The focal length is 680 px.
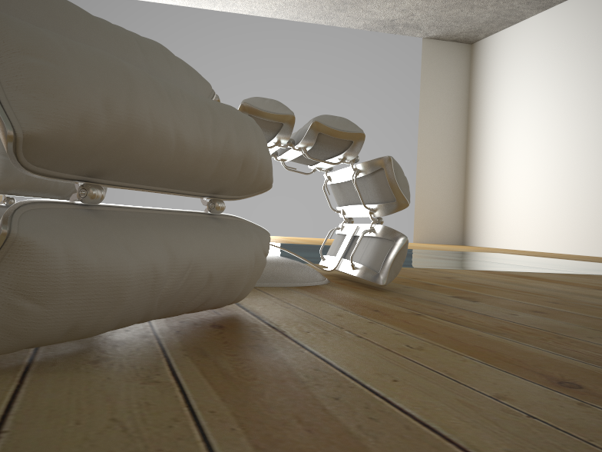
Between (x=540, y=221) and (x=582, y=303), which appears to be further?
(x=540, y=221)

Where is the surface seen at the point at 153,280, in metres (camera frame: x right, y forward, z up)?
(-0.15, 0.70, -0.06)

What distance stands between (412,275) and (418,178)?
612 cm

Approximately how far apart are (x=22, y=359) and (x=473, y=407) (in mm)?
399

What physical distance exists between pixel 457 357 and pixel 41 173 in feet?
1.57

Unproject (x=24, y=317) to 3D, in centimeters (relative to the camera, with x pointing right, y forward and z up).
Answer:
(-23, 55, -7)

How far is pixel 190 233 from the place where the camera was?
0.81 meters

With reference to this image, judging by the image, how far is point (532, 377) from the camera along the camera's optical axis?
0.68 metres

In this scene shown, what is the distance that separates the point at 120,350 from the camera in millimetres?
693

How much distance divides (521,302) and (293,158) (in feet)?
2.26

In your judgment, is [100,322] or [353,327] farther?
[353,327]

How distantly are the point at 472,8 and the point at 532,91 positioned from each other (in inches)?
41.9

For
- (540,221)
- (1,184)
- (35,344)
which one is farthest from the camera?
(540,221)

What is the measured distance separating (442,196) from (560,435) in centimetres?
788

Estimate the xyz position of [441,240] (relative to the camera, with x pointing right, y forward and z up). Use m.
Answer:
(1.68, 8.21, -0.17)

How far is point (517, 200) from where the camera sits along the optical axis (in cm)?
725

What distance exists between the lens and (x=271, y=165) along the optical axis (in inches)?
39.8

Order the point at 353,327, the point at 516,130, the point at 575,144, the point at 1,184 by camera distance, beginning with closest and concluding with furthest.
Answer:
the point at 353,327
the point at 1,184
the point at 575,144
the point at 516,130

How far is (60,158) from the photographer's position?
0.59 m

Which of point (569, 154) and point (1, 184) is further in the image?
point (569, 154)

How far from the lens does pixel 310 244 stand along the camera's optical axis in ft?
16.9

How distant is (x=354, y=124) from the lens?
1501mm

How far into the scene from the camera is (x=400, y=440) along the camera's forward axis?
453 mm
